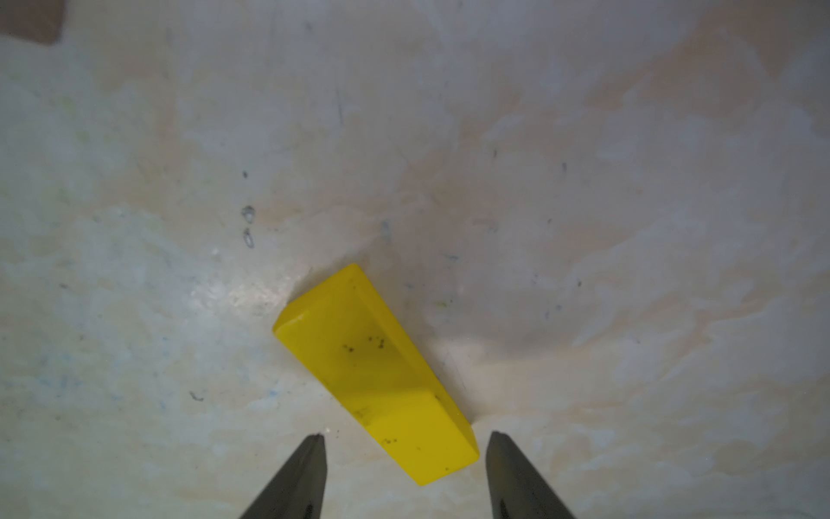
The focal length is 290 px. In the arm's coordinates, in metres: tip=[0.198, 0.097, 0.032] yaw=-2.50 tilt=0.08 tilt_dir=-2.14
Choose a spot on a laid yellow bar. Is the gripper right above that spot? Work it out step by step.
Laid yellow bar: at (338, 327)
Going straight down, the gripper lands at: (410, 413)
Error right in the image ~ -0.021 m
Error up in the image ~ 0.035 m
Image right, in the arm's axes = (cos(yaw), sin(yaw)) = (cos(-2.50), sin(-2.50)) = (-0.801, -0.598)
Image up, in the arm's axes = (-sin(yaw), cos(yaw)) = (0.598, -0.801)
Move = error right * image right + error up * image up = -0.021 * (-0.801, -0.598) + 0.035 * (0.598, -0.801) = (0.038, -0.015) m
Target = tip + move = (0.198, 0.097) + (0.038, -0.015) = (0.236, 0.082) m
Distance to move = sqrt(0.038**2 + (-0.015)**2) = 0.041 m
Lined up (within 0.02 m)? 0.041 >= 0.02, so no
